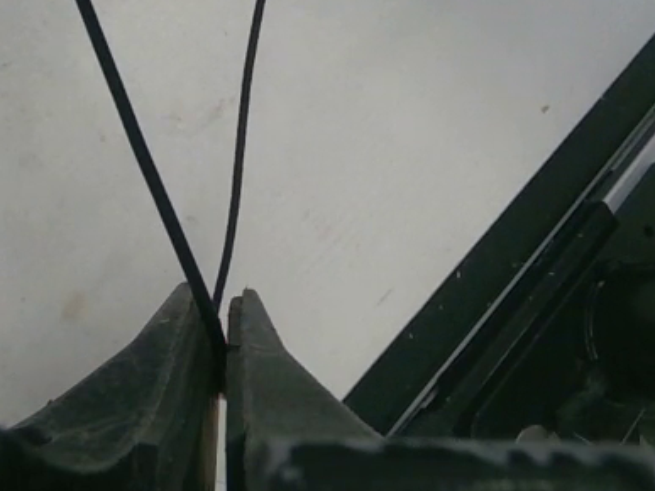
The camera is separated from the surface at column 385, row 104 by thirty-two centimetres.
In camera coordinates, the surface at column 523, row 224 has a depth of thirty-six centimetres.
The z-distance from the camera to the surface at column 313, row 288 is twenty-nine centimetres.
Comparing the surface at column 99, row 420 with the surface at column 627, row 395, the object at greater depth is the surface at column 627, row 395.
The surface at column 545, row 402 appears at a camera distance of thirty-four centimetres.
